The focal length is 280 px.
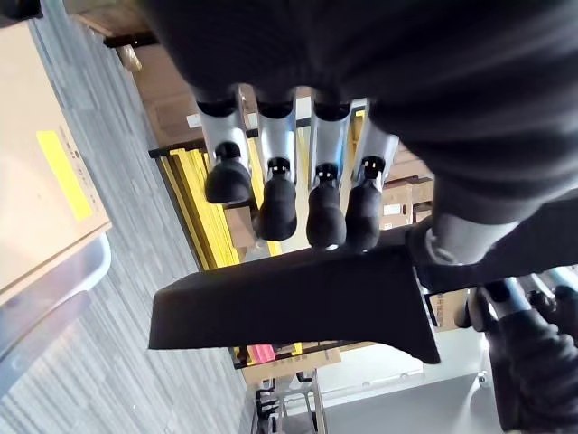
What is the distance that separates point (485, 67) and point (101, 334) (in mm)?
1164

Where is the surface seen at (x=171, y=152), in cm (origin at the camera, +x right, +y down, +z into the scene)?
(-66.5, -43.4, 150.1)

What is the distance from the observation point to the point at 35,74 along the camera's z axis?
1.154ft

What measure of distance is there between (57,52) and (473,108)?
4.538ft

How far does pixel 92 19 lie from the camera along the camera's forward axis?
1143 millimetres

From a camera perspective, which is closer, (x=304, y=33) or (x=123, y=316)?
(x=304, y=33)

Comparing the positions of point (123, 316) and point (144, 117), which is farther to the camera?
point (144, 117)

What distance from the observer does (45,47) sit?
91.6 cm

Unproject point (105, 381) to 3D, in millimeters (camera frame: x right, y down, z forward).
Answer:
(-612, 475, 904)

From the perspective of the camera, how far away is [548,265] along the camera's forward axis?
0.173m

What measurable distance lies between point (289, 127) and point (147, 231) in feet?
4.474

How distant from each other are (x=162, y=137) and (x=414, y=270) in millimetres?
1722

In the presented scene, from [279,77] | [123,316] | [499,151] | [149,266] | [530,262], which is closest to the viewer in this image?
[499,151]

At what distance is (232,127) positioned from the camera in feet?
0.458

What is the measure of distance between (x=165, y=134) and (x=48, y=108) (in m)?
1.331

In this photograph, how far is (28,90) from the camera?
33.4cm

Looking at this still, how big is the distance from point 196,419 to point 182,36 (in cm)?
173.9

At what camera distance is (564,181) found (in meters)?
0.082

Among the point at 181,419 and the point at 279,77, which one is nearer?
the point at 279,77

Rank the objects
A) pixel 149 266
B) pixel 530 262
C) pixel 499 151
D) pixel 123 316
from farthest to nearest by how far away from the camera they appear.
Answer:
pixel 149 266 > pixel 123 316 > pixel 530 262 > pixel 499 151

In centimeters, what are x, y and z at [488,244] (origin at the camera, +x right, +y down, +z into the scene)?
(8.2, 0.5, 11.9)

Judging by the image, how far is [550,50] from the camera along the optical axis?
66 millimetres

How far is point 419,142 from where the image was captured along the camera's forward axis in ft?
0.297
